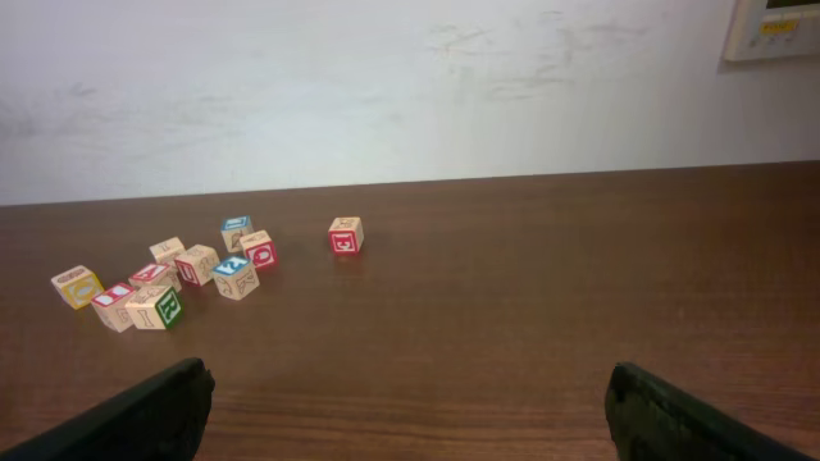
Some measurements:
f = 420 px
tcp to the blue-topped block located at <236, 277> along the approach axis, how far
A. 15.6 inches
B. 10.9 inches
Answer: B
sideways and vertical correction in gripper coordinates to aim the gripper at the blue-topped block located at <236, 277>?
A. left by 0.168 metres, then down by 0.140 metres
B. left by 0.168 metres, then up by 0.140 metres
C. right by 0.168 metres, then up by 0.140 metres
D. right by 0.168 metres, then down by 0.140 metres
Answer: A
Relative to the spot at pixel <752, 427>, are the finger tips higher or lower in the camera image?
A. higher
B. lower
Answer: A
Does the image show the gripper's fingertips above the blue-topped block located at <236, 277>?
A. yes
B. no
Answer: B
